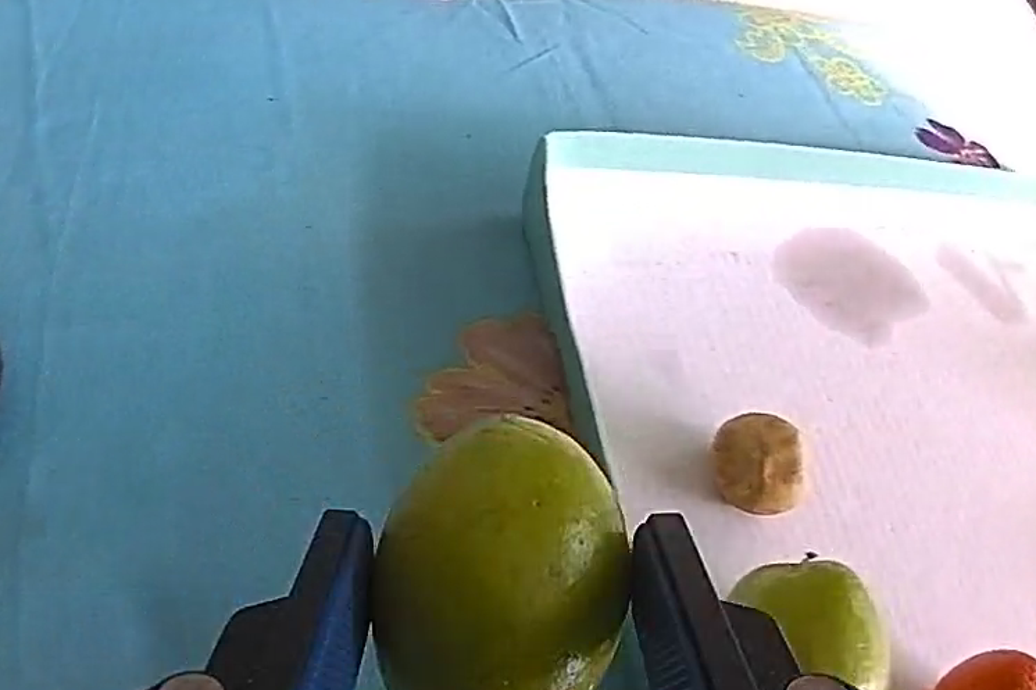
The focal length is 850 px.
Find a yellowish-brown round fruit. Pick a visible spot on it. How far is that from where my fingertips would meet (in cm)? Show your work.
Where the fingertips would meet: pixel (491, 532), depth ≈ 13.1 cm
Yellowish-brown round fruit: pixel (758, 468), depth ≈ 19.2 cm
Forward = object depth - fingertip depth = 19.2 - 13.1 = 6.1 cm
Right of the fingertips ≈ 6.3 cm
Down from the fingertips ≈ 0.3 cm
Straight-line distance = √(forward² + right² + down²) = √(6.1² + 6.3² + 0.3²) = 8.8 cm
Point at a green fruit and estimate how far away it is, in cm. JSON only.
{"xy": [504, 556], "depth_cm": 10.4}
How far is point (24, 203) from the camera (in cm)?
22.4
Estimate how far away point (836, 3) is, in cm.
43.6
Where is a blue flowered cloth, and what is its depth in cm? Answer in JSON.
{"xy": [227, 211], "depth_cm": 23.8}
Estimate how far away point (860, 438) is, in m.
0.23
